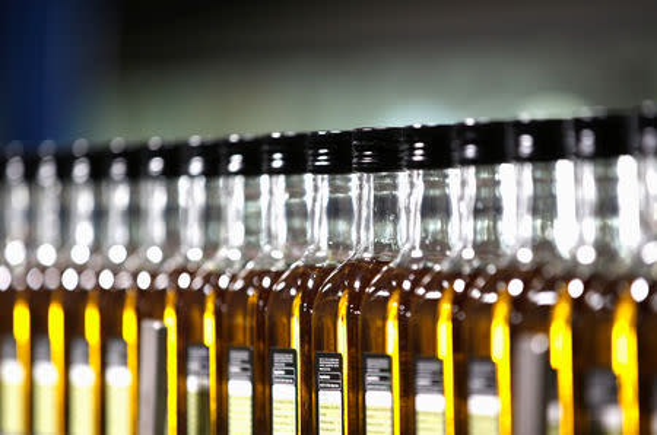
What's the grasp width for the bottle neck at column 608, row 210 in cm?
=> 2.9
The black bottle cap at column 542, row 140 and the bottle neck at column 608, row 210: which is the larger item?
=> bottle neck
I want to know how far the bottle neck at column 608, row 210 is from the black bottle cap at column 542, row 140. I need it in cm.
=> 4.9
